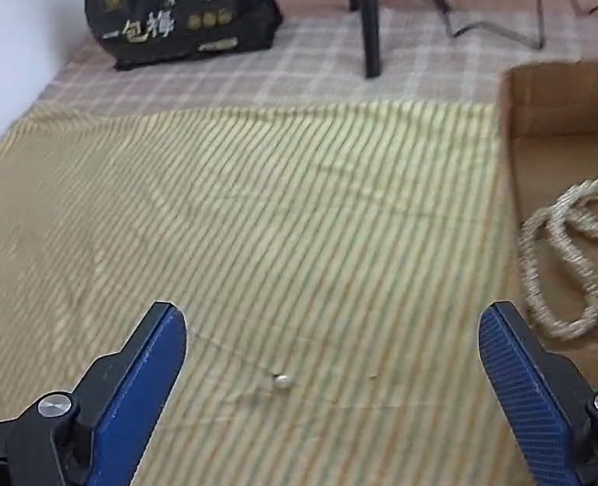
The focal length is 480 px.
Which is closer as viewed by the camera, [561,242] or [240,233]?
[561,242]

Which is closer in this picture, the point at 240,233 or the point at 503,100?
the point at 503,100

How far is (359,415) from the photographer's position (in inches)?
9.70

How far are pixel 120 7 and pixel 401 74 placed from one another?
35.3cm

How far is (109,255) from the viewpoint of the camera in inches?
14.66

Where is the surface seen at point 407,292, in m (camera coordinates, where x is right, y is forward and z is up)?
(0.064, 0.277, -0.030)

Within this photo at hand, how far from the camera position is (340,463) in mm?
235

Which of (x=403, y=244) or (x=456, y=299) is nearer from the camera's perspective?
(x=456, y=299)

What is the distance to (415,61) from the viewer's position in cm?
40.9

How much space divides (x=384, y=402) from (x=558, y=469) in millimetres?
188

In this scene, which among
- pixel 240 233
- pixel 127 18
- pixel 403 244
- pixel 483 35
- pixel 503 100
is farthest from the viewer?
pixel 127 18

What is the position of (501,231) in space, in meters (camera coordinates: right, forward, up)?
(0.127, 0.281, 0.005)

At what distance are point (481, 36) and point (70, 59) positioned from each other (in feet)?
1.96

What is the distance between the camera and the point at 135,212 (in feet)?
1.28

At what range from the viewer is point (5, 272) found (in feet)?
1.31

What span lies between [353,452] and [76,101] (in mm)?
538

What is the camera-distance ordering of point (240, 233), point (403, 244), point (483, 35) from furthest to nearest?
point (483, 35), point (240, 233), point (403, 244)

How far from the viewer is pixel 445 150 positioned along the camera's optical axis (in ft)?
1.08

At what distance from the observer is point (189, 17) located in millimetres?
483

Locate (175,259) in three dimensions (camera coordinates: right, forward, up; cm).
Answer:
(-9.3, 35.0, -1.4)

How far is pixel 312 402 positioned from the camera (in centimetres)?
25.9

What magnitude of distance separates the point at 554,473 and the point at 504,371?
0.03 m

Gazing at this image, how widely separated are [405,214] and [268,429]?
0.536 ft
